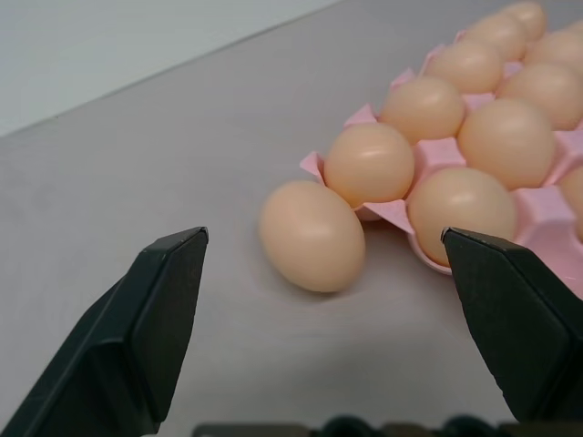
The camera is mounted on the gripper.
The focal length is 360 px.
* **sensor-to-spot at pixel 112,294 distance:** 6.7 centimeters
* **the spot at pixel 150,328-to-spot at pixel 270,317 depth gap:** 7.6 centimeters
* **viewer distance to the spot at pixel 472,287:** 9.0 centimeters
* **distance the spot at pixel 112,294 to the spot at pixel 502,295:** 7.9 centimeters
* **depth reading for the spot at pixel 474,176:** 13.1 centimeters
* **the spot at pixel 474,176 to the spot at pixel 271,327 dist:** 9.5 centimeters
